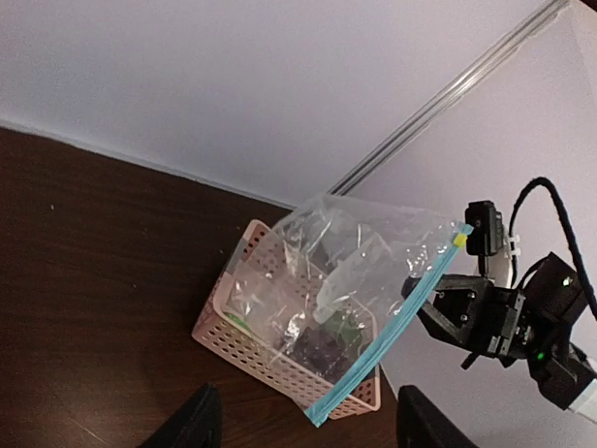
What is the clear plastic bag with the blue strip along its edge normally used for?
It is normally used for storing items and keeping them enclosed.

Could you figure out which of point 144,374 and the zipper located at 394,326 is farther away?
point 144,374

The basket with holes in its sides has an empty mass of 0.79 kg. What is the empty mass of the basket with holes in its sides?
The empty mass of the basket is 0.79 kg.

depth of point 515,386
about 49.6 cm

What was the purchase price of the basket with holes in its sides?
The photo cannot show that.

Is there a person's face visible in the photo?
No, there is not.

